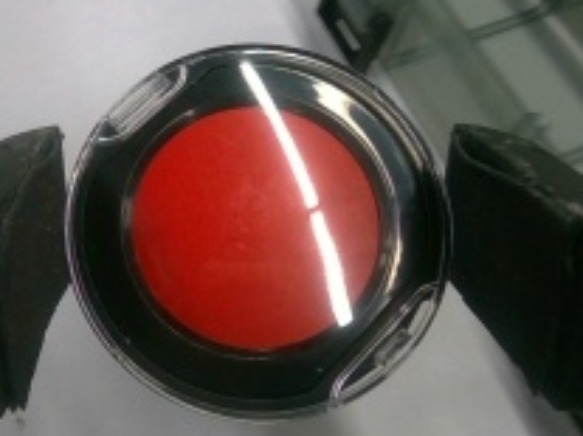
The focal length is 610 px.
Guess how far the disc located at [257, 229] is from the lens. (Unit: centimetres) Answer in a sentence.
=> The estimated depth of the disc located at [257, 229] from the camera is 8.7 centimetres.
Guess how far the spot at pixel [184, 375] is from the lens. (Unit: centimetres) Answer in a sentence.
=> The estimated depth of the spot at pixel [184, 375] from the camera is 8.2 centimetres.
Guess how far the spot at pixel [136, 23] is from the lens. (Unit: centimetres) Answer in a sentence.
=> The estimated depth of the spot at pixel [136, 23] from the camera is 18.7 centimetres.
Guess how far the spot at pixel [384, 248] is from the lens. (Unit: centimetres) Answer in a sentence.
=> The estimated depth of the spot at pixel [384, 248] from the camera is 8.8 centimetres.
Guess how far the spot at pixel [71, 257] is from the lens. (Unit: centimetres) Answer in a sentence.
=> The estimated depth of the spot at pixel [71, 257] from the camera is 8.3 centimetres.
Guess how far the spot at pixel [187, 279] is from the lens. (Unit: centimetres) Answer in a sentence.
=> The estimated depth of the spot at pixel [187, 279] from the camera is 8.4 centimetres.
